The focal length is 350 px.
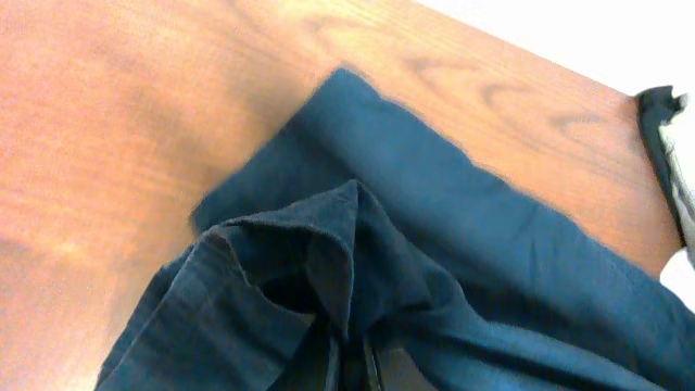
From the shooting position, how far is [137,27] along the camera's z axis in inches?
10.98

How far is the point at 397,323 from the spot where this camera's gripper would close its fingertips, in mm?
170

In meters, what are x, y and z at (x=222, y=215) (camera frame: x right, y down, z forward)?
(-0.090, 0.013, 0.247)

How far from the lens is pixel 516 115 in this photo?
0.404m

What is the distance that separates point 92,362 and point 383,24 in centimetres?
37.8

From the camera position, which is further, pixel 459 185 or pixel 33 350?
pixel 459 185

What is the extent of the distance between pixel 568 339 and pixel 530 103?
10.33 inches

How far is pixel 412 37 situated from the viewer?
1.259ft

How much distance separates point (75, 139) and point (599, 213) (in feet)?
1.654

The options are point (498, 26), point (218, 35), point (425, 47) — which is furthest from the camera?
point (498, 26)

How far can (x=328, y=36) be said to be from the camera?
344 millimetres

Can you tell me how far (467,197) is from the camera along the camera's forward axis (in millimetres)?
329

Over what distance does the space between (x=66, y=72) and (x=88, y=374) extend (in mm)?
204

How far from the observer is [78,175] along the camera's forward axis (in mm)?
232

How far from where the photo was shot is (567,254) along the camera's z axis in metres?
0.350

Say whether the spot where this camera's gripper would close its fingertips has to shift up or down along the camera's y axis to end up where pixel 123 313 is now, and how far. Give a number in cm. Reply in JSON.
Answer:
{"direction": "down", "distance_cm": 3.9}

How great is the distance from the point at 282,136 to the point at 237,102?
0.151 ft

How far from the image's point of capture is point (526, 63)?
442mm

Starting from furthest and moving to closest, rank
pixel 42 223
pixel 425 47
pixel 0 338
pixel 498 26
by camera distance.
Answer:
pixel 498 26
pixel 425 47
pixel 42 223
pixel 0 338

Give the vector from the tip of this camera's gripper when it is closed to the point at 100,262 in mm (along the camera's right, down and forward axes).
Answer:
(-157, 8, 125)

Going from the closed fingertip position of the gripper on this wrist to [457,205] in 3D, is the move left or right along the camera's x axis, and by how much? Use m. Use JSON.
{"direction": "right", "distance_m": 0.098}

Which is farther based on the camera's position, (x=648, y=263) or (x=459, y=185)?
(x=648, y=263)

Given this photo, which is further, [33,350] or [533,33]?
[533,33]

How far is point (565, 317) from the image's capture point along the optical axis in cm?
32.2

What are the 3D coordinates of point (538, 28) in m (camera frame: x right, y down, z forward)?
(0.227, -0.203, 0.423)

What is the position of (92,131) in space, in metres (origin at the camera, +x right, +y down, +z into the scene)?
(-0.179, -0.045, 0.243)

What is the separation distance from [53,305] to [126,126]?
12.5 centimetres
